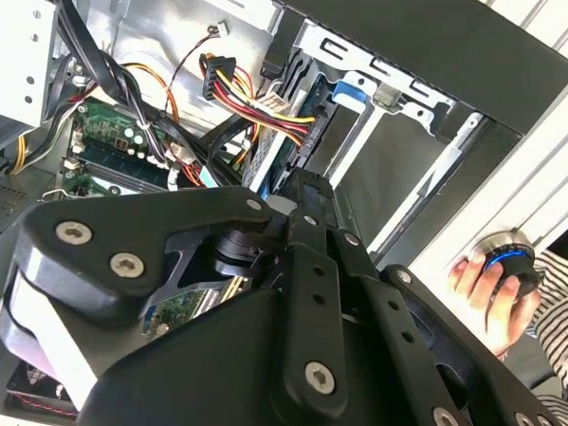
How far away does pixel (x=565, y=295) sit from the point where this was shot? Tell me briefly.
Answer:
Looking through the camera, pixel (x=565, y=295) is about 72.3 cm away.
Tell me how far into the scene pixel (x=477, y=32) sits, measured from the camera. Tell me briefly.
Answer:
From where the picture was taken, pixel (x=477, y=32) is about 15.7 cm away.
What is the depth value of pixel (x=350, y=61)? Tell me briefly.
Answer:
Pixel (x=350, y=61) is at a depth of 16.7 cm.
